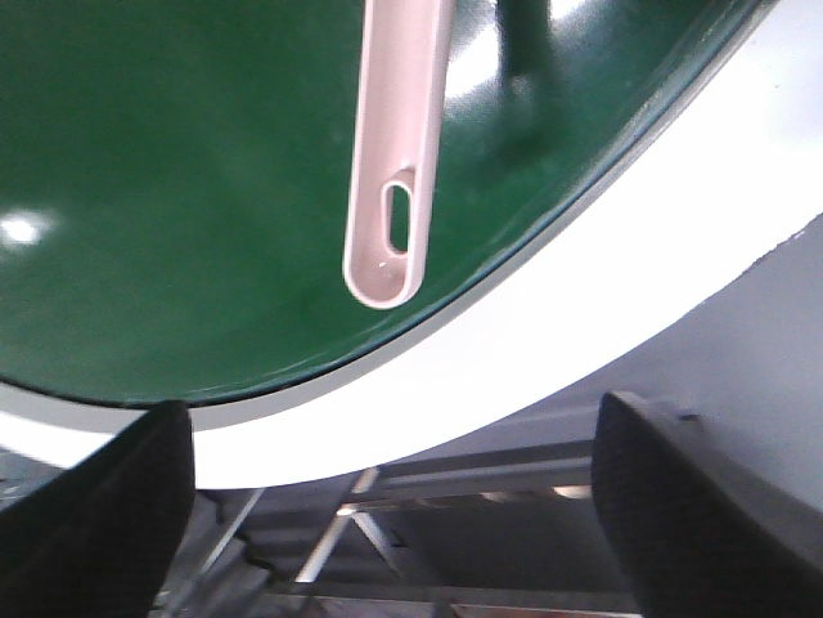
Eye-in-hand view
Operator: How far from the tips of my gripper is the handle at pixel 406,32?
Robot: 5.8 inches
